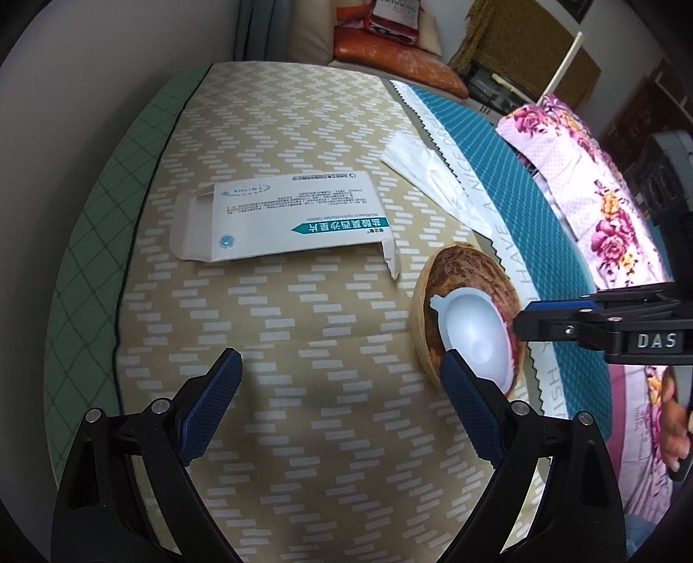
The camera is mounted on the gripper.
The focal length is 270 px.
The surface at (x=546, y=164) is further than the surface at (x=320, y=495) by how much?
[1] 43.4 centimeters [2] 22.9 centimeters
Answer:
[1]
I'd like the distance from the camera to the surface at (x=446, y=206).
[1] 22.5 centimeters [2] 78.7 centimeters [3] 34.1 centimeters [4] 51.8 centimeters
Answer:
[1]
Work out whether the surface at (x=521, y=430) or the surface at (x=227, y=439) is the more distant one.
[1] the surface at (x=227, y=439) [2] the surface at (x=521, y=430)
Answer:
[1]
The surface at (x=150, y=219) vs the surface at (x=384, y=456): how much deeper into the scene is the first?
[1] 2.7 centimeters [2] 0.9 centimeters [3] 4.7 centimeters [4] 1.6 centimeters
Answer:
[1]
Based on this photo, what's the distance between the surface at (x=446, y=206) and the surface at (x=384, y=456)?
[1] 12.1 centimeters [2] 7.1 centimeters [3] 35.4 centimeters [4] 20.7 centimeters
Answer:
[4]
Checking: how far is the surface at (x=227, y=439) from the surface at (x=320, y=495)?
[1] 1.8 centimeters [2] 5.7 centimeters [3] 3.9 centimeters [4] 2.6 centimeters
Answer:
[2]
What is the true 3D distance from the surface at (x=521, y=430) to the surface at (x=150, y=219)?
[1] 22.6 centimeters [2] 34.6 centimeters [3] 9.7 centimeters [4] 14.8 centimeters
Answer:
[1]
